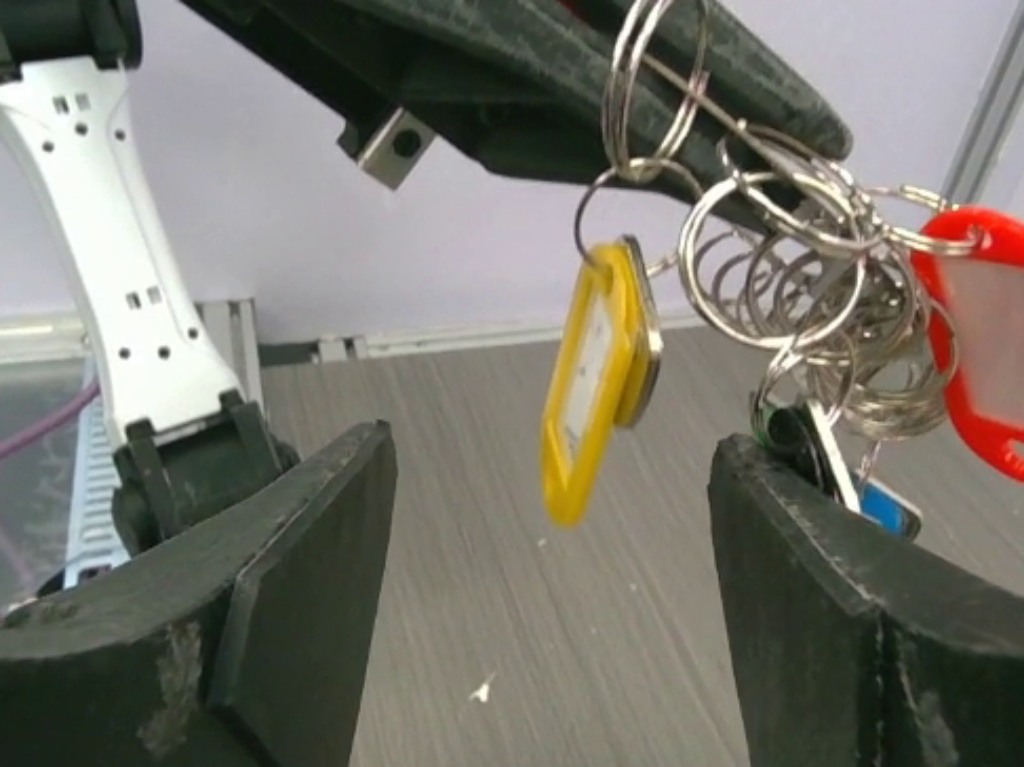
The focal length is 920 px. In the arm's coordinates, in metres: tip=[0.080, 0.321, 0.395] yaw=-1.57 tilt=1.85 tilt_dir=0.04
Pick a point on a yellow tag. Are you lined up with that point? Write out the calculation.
Yellow tag: at (605, 374)
Going straight down, the gripper lands at: (547, 452)
Offset right in the image ~ 0.005 m
Offset up in the image ~ -0.014 m, ignoring height (the point only appears above the landing spot because of the viewpoint)
Image right, in the arm's axes = (cos(yaw), sin(yaw)) = (cos(-1.57), sin(-1.57)) = (0.001, -1.000)
Image up, in the arm's axes = (-sin(yaw), cos(yaw)) = (1.000, 0.001)
Move = offset right * image right + offset up * image up = 0.005 * (0.001, -1.000) + (-0.014) * (1.000, 0.001) = (-0.014, -0.005) m
Target = tip + move = (0.080, 0.321) + (-0.014, -0.005) = (0.066, 0.316) m
Distance to move = sqrt((-0.014)**2 + (-0.005)**2) = 0.015 m
Lined up (within 0.02 m)? 0.015 < 0.02, so yes
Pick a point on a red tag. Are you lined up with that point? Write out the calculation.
Red tag: at (1020, 384)
Going straight down, the gripper lands at: (547, 452)
Offset right in the image ~ 0.061 m
Offset up in the image ~ -0.015 m, ignoring height (the point only appears above the landing spot because of the viewpoint)
Image right, in the arm's axes = (cos(yaw), sin(yaw)) = (cos(-1.57), sin(-1.57)) = (0.001, -1.000)
Image up, in the arm's axes = (-sin(yaw), cos(yaw)) = (1.000, 0.001)
Move = offset right * image right + offset up * image up = 0.061 * (0.001, -1.000) + (-0.015) * (1.000, 0.001) = (-0.015, -0.061) m
Target = tip + move = (0.080, 0.321) + (-0.015, -0.061) = (0.065, 0.260) m
Distance to move = sqrt((-0.015)**2 + (-0.061)**2) = 0.063 m
Lined up (within 0.02 m)? 0.063 >= 0.02, so no
